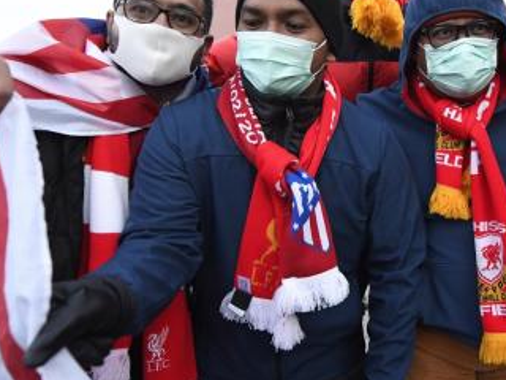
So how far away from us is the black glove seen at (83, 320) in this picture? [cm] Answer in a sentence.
The camera sees the black glove seen at (83, 320) at a depth of 87 centimeters.

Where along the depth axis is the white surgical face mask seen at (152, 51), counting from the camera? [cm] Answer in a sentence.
In this image, the depth of the white surgical face mask seen at (152, 51) is roughly 127 centimeters.

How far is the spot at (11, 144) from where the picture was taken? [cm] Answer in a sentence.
Relative to the camera, the spot at (11, 144) sits at a depth of 93 centimeters.

